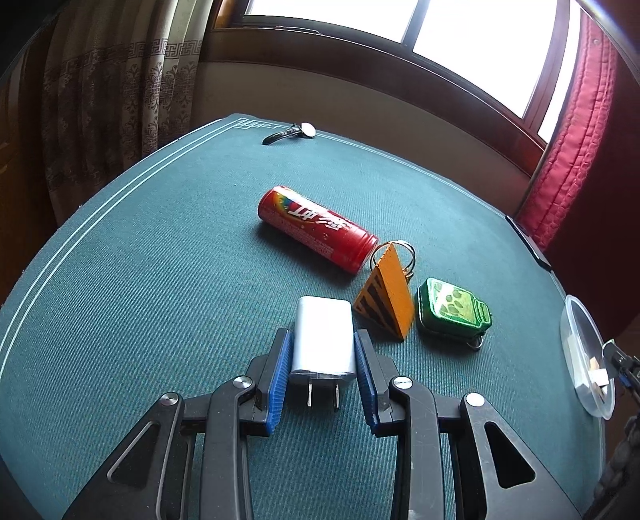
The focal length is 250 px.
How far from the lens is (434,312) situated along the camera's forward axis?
0.490ft

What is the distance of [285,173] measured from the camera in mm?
265

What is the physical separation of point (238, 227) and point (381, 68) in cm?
57.8

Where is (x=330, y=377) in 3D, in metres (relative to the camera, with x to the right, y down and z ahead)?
(0.004, 0.046, 0.098)

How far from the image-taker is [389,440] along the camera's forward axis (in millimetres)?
105

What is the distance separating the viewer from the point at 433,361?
14.5 centimetres

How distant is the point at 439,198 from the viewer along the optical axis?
35.1 centimetres

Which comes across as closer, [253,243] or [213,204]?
[253,243]

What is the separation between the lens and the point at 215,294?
0.139m

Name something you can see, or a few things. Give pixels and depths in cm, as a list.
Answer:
- wristwatch (292,132): 34.1 cm
- orange wedge (386,294): 13.7 cm
- white plug charger (324,338): 11.0 cm
- green tin (452,311): 15.3 cm
- red can (316,227): 16.8 cm

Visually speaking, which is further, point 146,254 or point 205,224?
point 205,224

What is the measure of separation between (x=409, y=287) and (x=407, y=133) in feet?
1.779

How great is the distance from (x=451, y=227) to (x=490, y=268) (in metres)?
0.075

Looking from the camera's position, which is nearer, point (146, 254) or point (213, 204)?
point (146, 254)

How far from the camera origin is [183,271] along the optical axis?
144 millimetres

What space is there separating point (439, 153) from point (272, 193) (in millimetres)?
589

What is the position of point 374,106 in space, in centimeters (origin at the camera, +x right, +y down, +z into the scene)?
(13.7, -41.8, 51.5)

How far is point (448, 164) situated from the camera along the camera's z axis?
57.6 cm
